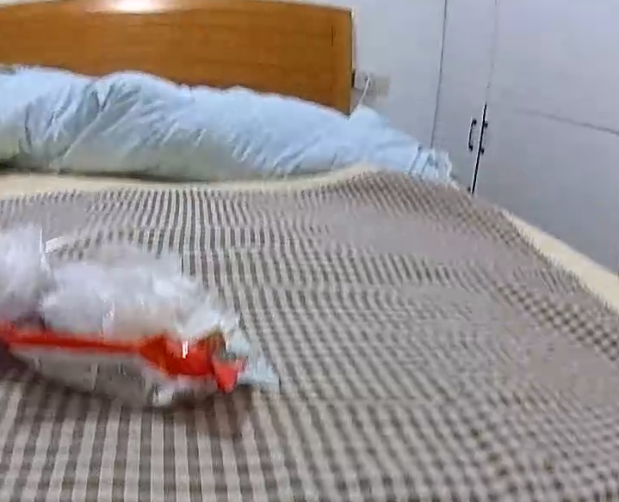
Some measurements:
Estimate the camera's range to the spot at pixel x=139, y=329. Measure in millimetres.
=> 306
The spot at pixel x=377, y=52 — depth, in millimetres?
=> 2254
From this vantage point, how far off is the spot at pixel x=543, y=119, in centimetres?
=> 162.4
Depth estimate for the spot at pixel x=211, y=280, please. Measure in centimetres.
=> 53.2
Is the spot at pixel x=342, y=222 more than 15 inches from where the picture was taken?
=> Yes.
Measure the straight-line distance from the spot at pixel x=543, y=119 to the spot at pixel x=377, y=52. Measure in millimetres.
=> 890
